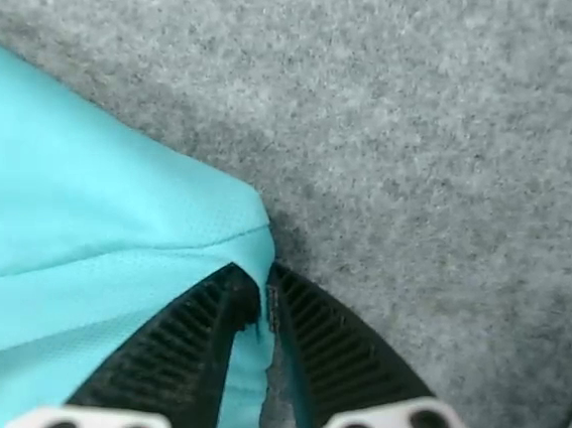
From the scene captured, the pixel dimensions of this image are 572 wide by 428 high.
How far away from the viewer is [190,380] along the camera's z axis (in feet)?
0.290

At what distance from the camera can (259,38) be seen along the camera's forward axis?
0.129 metres

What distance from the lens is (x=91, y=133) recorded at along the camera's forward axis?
12.4 centimetres

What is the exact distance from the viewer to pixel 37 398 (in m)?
0.138

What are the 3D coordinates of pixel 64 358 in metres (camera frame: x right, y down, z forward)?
(-0.065, 0.042, 0.136)

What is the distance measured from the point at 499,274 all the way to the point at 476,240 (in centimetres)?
1.3

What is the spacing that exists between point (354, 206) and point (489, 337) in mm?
58

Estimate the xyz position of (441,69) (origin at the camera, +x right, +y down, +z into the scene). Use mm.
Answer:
(44, -41, 129)

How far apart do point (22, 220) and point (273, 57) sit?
3.31 inches

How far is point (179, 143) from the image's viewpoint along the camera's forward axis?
0.440 feet

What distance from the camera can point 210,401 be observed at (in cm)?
9.5

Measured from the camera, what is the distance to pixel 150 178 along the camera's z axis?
0.124 metres

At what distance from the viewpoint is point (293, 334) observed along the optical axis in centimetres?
10.3

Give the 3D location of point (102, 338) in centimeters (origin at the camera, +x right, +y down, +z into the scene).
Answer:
(-5.3, 3.6, 13.4)

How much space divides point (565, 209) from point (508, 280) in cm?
2.6

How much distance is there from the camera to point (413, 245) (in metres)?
0.136

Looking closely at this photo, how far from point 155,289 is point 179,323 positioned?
0.030m

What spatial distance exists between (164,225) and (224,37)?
5.5 cm
